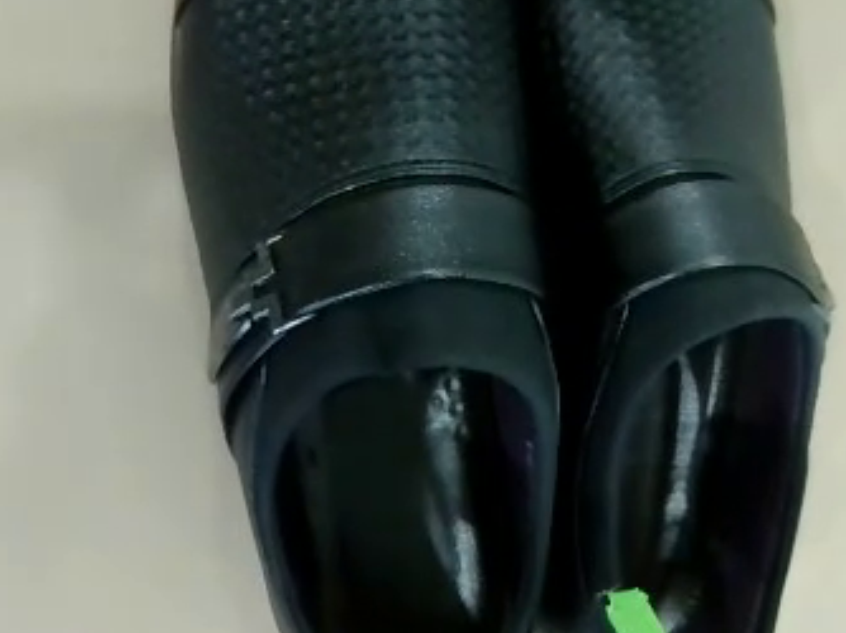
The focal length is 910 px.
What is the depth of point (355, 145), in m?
0.190
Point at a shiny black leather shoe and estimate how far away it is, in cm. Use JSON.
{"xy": [348, 64], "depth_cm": 19.6}
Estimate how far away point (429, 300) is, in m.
0.174
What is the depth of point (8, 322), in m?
0.265
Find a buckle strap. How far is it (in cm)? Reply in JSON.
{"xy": [386, 236], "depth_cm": 18.1}
